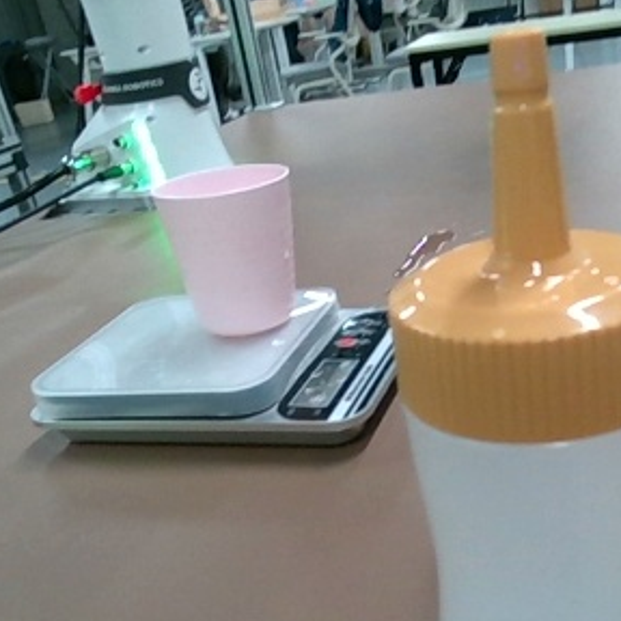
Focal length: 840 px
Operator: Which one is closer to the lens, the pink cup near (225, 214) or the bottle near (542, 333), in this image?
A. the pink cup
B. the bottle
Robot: B
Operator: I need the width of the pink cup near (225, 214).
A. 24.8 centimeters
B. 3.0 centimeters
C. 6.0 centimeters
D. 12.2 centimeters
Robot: C
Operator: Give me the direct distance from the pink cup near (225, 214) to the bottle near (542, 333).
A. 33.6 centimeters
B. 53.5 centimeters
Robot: A
